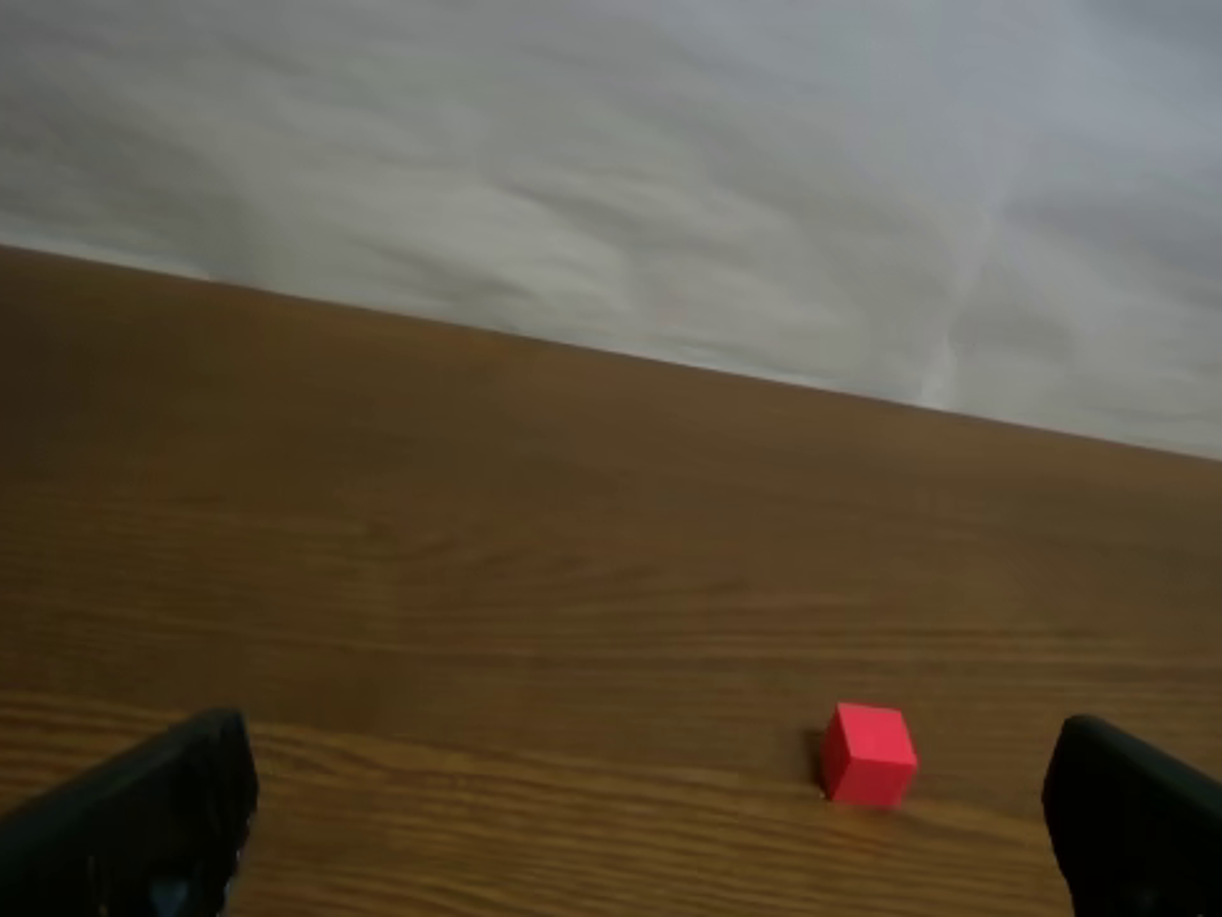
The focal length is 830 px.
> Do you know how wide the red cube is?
Approx. 3.4cm.
